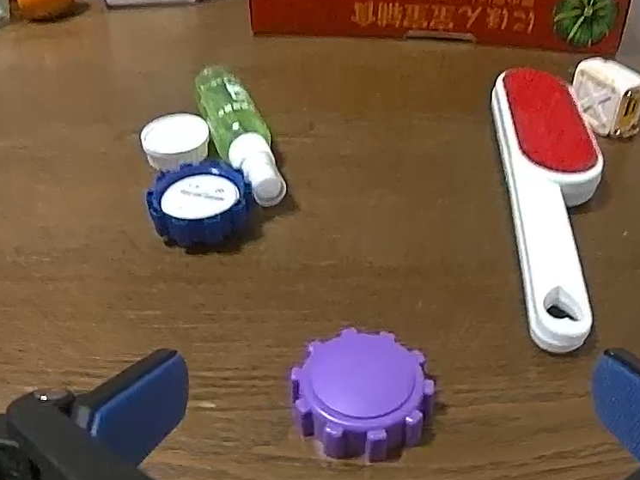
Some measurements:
Query: The purple cap vs the orange box, which is nearer the lens?
Result: purple cap
Query: Does a 0.073 m opening suffice to grasp the purple cap across its width? Reply YES or NO.
Result: YES.
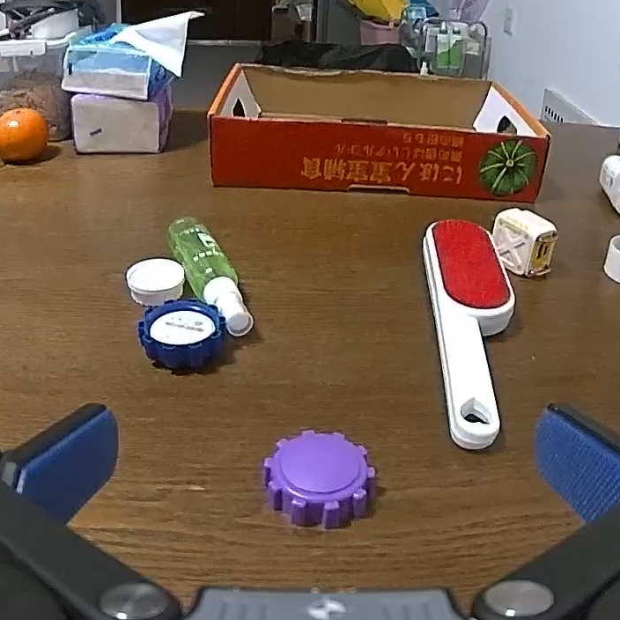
Query: The purple cap near 320,480 vs the open red cardboard box, which is nearer the lens?
Result: purple cap
